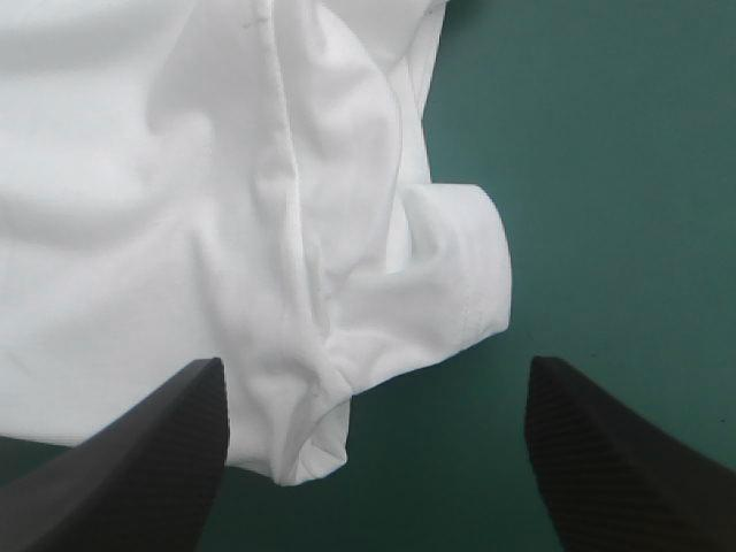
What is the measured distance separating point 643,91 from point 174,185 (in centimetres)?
18.0

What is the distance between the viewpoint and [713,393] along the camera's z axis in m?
0.215

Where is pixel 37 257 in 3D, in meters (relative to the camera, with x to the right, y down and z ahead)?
(-0.126, 0.003, 0.220)

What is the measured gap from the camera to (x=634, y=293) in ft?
0.711

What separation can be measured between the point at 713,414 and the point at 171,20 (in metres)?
0.247

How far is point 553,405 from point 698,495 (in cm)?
3.6

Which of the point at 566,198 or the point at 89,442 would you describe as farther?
the point at 566,198

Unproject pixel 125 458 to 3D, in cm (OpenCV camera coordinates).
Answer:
(-3.4, 3.0, 8.1)

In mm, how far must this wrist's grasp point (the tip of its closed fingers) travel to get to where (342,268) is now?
66

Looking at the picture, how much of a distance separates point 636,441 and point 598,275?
0.142 metres

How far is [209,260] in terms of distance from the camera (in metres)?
0.207

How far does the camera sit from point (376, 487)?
22.0 cm

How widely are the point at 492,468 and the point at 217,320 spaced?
0.118 meters

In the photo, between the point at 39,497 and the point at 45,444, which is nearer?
the point at 39,497

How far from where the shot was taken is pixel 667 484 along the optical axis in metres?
0.073

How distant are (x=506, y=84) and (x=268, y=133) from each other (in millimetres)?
94

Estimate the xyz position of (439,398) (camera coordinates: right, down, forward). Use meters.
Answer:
(0.028, 0.058, 0.220)

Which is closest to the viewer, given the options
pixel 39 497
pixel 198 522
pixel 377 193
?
pixel 39 497

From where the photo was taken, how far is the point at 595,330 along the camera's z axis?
21.7 centimetres

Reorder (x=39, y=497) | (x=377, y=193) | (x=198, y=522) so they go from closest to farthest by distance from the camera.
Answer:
(x=39, y=497) < (x=198, y=522) < (x=377, y=193)

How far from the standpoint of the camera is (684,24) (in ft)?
0.709

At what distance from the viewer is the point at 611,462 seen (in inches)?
3.33

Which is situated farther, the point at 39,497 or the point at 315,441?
the point at 315,441

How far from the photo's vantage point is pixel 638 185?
217 millimetres

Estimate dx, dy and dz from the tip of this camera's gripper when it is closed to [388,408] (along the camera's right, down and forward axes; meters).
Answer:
(0.007, 0.030, 0.098)

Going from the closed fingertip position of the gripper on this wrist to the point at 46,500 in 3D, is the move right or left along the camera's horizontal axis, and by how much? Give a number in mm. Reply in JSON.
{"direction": "left", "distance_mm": 41}

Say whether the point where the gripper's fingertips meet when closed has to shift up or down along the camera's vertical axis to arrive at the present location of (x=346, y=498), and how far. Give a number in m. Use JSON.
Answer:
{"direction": "down", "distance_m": 0.064}
